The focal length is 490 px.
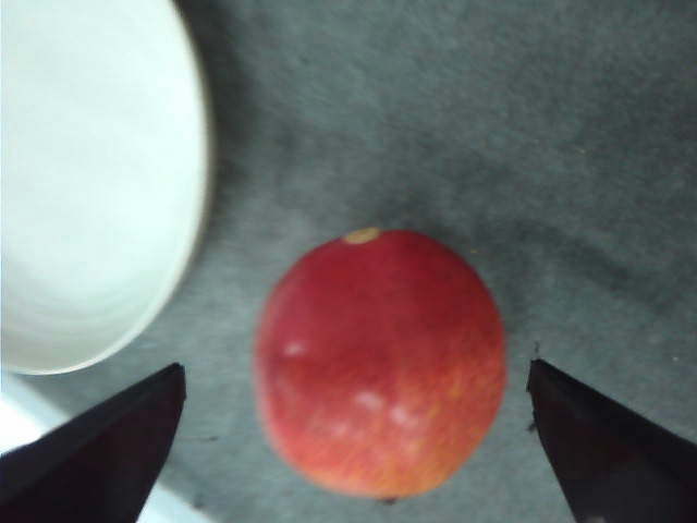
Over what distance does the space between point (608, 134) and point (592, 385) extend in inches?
3.43

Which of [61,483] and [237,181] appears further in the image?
[237,181]

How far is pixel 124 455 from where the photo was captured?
3.58 inches

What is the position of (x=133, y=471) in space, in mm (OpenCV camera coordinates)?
(-43, 40, 94)

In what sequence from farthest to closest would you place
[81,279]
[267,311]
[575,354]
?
[81,279] → [575,354] → [267,311]

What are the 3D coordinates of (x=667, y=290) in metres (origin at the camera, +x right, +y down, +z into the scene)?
(0.103, 0.010, 0.165)

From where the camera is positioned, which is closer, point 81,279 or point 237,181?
point 237,181

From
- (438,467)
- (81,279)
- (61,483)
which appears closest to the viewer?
(61,483)

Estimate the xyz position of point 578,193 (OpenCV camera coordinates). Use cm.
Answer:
(7.5, -2.3, 16.9)

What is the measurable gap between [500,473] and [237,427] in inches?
4.56

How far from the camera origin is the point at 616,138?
0.535ft

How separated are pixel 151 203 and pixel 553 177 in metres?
0.162

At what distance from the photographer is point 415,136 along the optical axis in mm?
183

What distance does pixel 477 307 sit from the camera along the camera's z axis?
0.138 metres

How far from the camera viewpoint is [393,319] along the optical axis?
127mm

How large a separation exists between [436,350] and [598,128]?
3.85 inches

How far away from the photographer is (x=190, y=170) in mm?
199

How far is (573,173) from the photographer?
16.9 cm

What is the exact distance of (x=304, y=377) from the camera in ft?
0.429

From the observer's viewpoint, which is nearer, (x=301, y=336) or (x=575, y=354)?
(x=301, y=336)

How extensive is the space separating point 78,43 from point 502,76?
7.11 inches

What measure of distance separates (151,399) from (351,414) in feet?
0.158

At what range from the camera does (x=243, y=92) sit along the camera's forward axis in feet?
0.659
